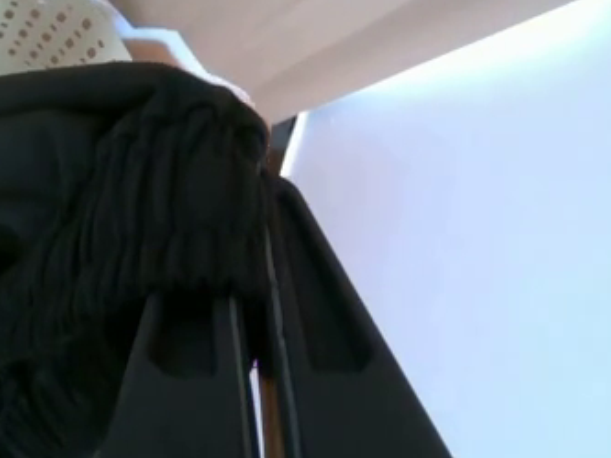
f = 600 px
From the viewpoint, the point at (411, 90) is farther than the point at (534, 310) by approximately 33.8 cm.
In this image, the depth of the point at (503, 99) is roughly 93.6 cm.
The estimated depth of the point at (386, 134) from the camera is 110.3 cm.
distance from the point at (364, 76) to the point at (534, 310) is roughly 59.8 cm
